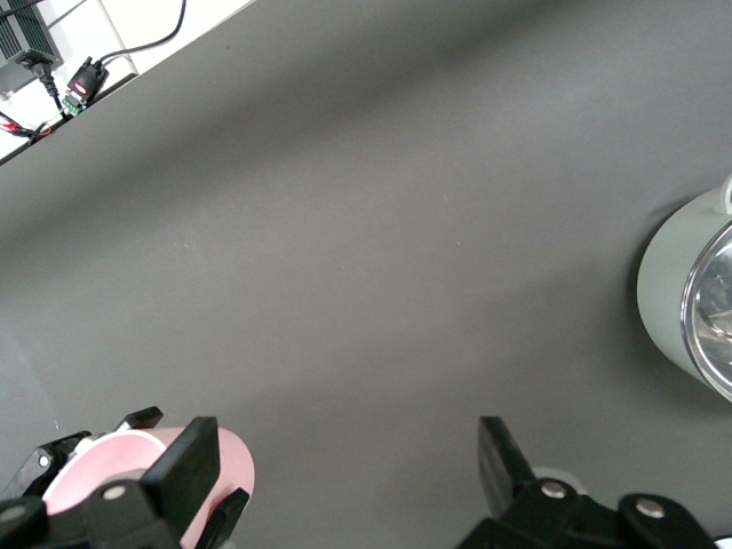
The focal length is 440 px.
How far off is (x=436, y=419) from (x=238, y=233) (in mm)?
396

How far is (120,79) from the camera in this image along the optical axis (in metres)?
0.652

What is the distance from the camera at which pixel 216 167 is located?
636 millimetres

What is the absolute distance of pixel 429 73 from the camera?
22.03 inches

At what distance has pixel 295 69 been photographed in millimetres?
590

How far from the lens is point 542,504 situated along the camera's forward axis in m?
0.100

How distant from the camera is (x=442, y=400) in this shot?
636 mm

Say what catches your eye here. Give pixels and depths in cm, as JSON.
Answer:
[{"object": "pink cup", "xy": [87, 476], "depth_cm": 24.7}]

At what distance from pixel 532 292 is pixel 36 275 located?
2.582 ft

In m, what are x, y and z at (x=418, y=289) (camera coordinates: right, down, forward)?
(0.068, 0.019, 0.613)

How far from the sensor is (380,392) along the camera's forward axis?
2.138 feet

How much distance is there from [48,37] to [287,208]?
17.53 inches

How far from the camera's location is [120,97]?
2.112ft

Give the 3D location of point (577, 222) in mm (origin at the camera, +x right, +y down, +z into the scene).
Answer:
(264, -68, 559)

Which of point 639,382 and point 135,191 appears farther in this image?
point 135,191

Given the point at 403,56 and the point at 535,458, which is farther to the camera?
the point at 535,458

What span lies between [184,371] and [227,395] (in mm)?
80

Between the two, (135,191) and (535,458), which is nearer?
(535,458)
